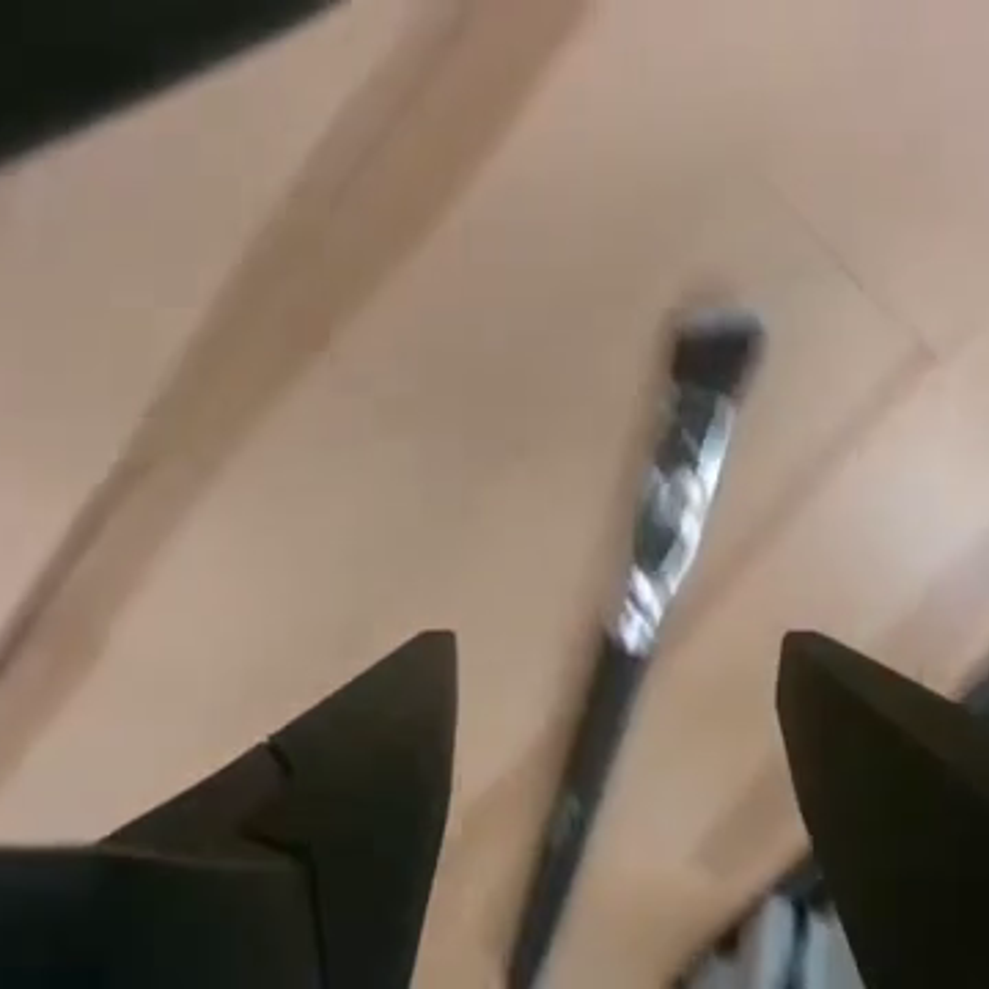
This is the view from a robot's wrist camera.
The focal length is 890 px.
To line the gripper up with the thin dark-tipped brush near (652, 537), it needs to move 5mm right.
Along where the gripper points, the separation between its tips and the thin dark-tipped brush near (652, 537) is 31mm.
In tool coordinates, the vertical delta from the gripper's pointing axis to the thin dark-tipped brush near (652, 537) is 4mm up.
